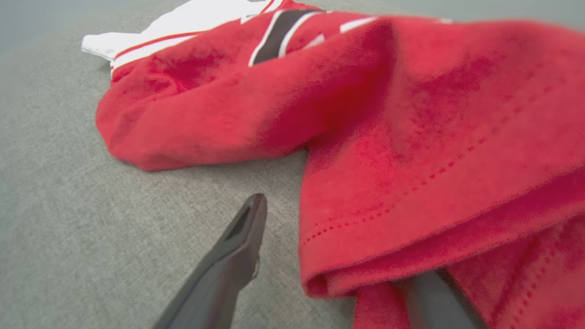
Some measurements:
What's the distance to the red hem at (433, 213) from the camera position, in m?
Approximately 0.063 meters.

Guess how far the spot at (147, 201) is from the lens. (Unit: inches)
That's 5.7 inches.

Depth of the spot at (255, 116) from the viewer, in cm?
I'd estimate 11.0 centimeters.

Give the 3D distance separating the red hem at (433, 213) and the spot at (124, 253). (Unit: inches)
It comes to 5.1 inches.

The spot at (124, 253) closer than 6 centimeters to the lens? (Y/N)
N.

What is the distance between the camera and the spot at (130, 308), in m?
About 0.112 meters from the camera.

